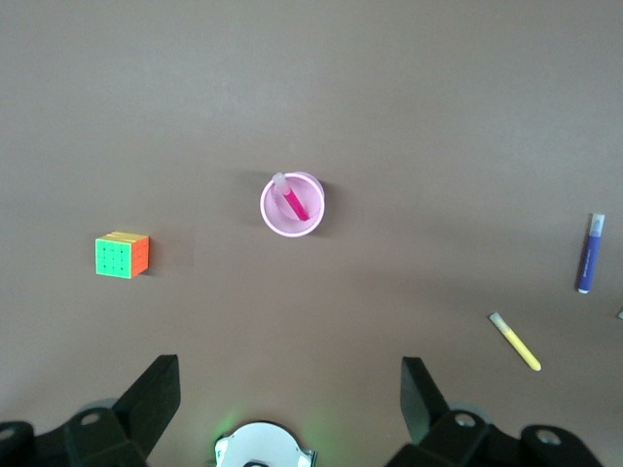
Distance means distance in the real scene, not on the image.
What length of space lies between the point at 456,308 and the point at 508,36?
433mm

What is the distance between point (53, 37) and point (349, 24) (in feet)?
1.527

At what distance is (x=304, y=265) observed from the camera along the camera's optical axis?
64.9cm

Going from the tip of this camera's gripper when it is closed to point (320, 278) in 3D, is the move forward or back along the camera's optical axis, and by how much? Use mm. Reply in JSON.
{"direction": "forward", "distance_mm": 488}

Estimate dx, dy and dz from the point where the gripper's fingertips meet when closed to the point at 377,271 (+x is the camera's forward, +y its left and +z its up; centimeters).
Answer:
(47.9, -11.8, 0.4)

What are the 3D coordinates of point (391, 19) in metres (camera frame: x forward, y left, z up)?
(0.554, -0.115, 0.322)

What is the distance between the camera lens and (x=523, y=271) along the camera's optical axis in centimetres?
62.7

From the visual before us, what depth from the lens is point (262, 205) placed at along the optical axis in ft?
1.748

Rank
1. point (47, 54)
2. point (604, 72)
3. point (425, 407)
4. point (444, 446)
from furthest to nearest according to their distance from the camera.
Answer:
point (47, 54) > point (604, 72) > point (425, 407) > point (444, 446)

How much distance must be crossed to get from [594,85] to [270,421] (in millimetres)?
786

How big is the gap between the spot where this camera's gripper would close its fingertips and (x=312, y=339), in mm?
528

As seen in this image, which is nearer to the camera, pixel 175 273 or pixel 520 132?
pixel 520 132

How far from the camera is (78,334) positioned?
0.707 m

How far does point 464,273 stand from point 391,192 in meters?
0.188

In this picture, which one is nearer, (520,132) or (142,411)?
(142,411)

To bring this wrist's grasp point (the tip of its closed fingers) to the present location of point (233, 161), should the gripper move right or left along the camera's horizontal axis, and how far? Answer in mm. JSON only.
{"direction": "left", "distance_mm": 122}

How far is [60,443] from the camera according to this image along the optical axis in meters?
0.100

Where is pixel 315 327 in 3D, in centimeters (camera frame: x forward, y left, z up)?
(67.3, -0.3, -16.0)

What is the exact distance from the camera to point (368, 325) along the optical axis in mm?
666

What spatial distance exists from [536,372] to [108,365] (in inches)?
31.22

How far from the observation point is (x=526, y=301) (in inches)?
25.13

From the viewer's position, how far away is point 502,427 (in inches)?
27.37

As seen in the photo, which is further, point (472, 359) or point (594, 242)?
point (472, 359)

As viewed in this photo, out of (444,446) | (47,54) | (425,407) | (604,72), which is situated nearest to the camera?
(444,446)

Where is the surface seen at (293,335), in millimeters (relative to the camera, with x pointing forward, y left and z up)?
(679, 37, -176)

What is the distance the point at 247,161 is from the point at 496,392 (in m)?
0.603

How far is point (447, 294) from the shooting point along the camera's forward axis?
64.5 centimetres
